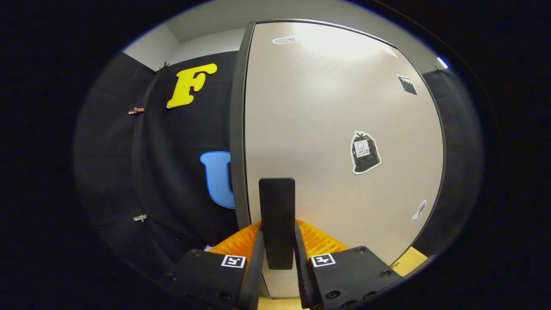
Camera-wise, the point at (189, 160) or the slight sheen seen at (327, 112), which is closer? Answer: the slight sheen seen at (327, 112)
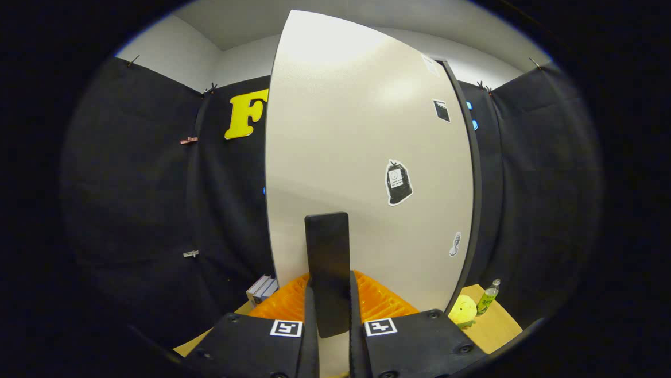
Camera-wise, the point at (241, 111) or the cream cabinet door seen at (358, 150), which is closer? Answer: the cream cabinet door seen at (358, 150)
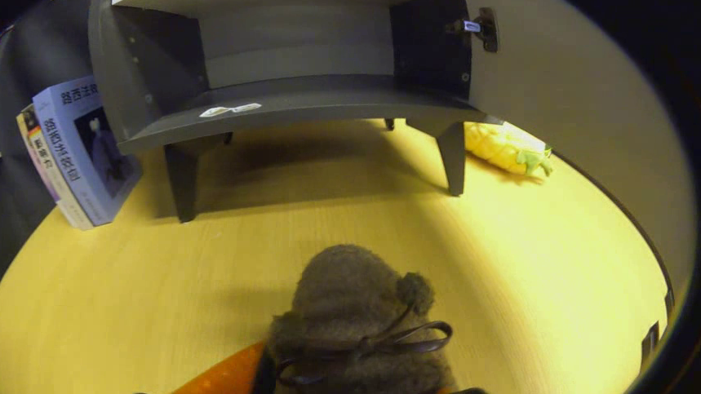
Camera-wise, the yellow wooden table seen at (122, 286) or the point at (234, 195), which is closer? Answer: the yellow wooden table seen at (122, 286)
